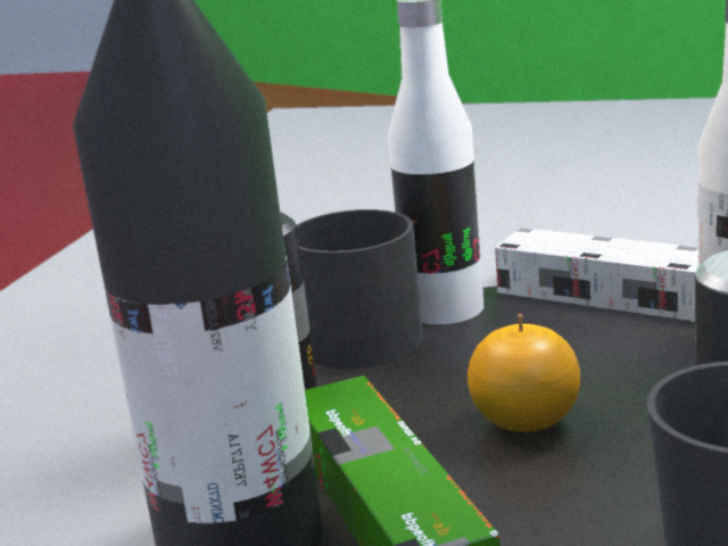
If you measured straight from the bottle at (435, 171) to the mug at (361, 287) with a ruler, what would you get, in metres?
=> approximately 0.101 m
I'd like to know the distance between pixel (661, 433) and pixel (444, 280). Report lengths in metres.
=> approximately 0.382 m
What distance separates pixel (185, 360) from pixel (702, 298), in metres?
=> approximately 0.243 m
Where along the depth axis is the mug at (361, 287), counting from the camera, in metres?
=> approximately 0.765 m
